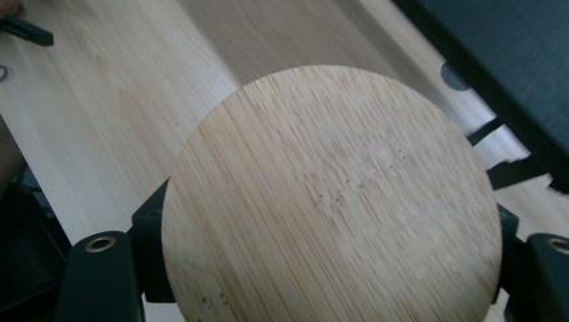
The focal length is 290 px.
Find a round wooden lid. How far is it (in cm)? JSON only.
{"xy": [330, 224], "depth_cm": 6.8}
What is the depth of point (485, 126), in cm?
38.1
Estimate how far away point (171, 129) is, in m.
0.359
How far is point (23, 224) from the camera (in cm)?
46.8
